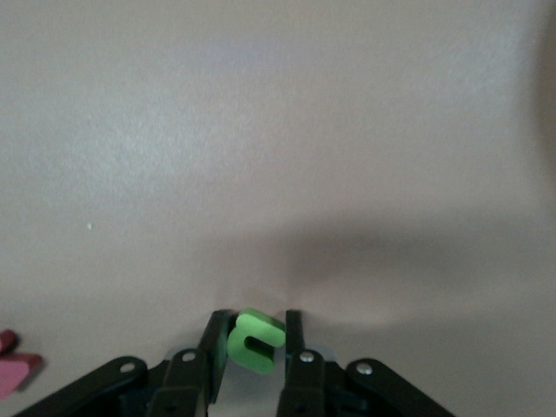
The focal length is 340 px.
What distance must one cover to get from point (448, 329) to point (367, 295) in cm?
4.2

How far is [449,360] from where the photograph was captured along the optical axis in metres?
0.158

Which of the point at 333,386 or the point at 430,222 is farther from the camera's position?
the point at 430,222

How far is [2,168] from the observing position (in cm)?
15.7

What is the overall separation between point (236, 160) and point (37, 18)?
0.112 meters

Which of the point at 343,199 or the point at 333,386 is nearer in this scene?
the point at 333,386

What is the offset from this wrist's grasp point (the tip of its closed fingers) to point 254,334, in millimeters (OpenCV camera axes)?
(0, -5, -16)

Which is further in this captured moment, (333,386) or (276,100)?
(276,100)

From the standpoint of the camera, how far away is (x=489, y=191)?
154mm

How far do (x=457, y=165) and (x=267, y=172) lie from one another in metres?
0.088

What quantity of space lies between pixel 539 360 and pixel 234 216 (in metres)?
0.158

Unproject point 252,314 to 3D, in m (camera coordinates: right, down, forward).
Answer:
(-0.012, 0.046, 0.150)

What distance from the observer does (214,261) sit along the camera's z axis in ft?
0.515

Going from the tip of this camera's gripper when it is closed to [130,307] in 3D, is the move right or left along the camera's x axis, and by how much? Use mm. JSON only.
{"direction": "left", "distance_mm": 60}

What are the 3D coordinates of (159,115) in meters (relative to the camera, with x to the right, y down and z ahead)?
(-0.056, -0.044, 0.155)

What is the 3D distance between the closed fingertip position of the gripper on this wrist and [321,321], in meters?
0.032

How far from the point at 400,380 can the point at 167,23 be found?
17.2 cm

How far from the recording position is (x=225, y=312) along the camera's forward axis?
0.515 ft

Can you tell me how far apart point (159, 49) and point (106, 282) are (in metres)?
0.111

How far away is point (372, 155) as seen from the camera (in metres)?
0.154

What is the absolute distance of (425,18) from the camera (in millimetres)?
151

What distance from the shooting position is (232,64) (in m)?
0.153

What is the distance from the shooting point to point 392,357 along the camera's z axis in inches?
6.22

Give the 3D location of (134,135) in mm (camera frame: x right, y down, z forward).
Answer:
(-68, -34, 155)

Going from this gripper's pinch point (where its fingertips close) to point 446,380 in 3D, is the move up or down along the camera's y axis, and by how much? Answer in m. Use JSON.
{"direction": "down", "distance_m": 0.021}
